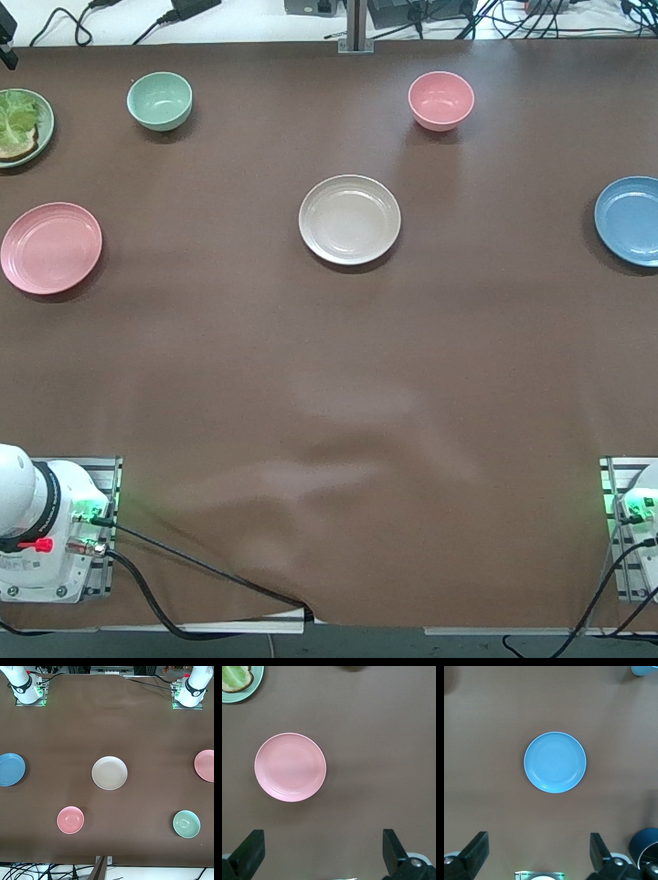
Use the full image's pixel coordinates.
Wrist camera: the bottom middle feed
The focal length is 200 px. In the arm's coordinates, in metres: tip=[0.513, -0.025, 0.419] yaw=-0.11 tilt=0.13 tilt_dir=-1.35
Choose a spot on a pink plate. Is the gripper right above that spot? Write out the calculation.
Pink plate: pixel (289, 767)
Going straight down, the gripper lands at: (326, 747)
Error right in the image ≈ -0.109 m
Error up in the image ≈ -0.052 m
Image right, in the arm's axes = (cos(yaw), sin(yaw)) = (cos(-0.11), sin(-0.11)) = (0.994, -0.110)
Image up, in the arm's axes = (-sin(yaw), cos(yaw)) = (0.110, 0.994)
Move = error right × image right + error up × image up = -0.109 × (0.994, -0.110) + (-0.052) × (0.110, 0.994) = (-0.114, -0.040) m
Goal = tip + move = (0.513, -0.025) + (-0.114, -0.040) = (0.399, -0.065) m
Distance to move = √((-0.114)² + (-0.040)²) = 0.121 m
Lined up (within 0.02 m)? 0.121 ≥ 0.02, so no
